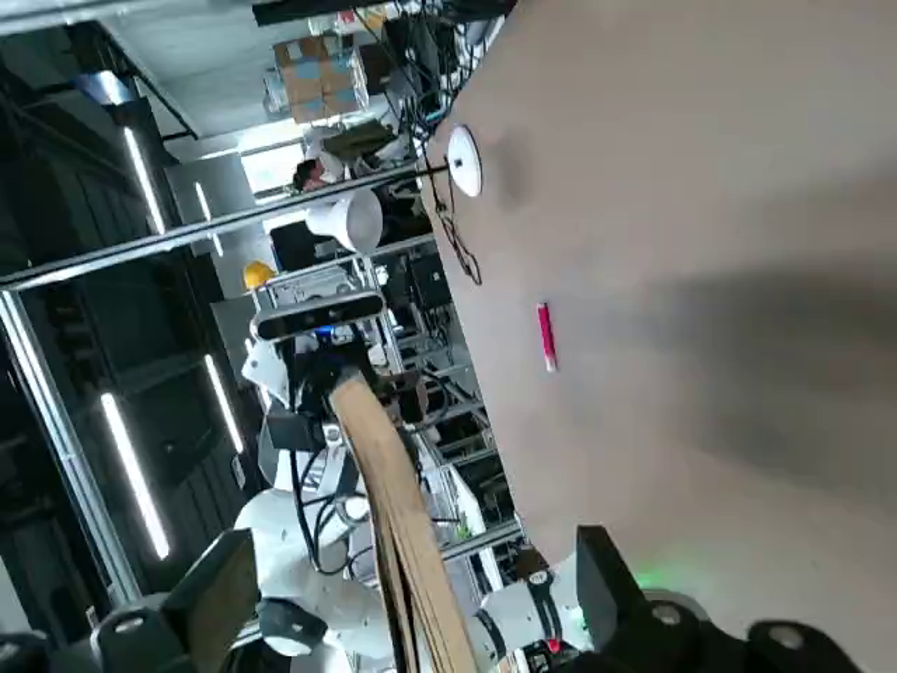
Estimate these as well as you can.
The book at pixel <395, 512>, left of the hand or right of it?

Looks like left.

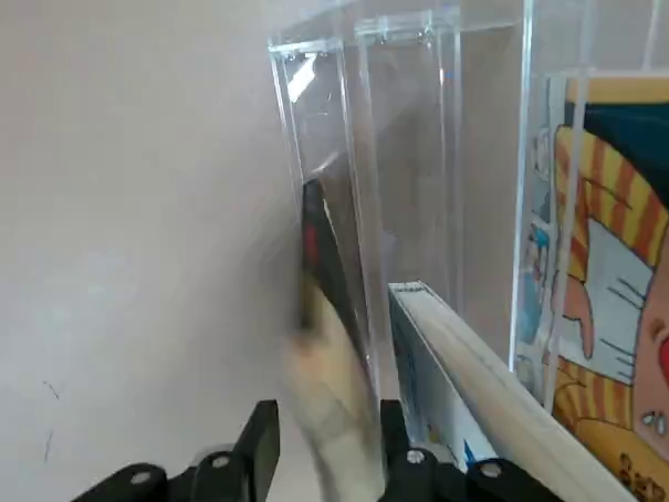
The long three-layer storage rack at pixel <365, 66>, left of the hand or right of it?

Looks like right.

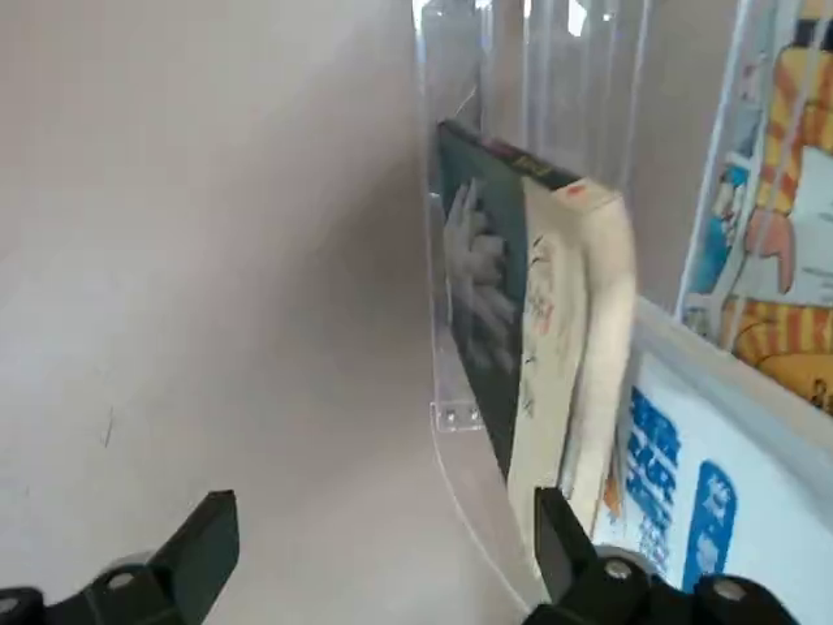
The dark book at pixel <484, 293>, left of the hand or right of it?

Looks like right.

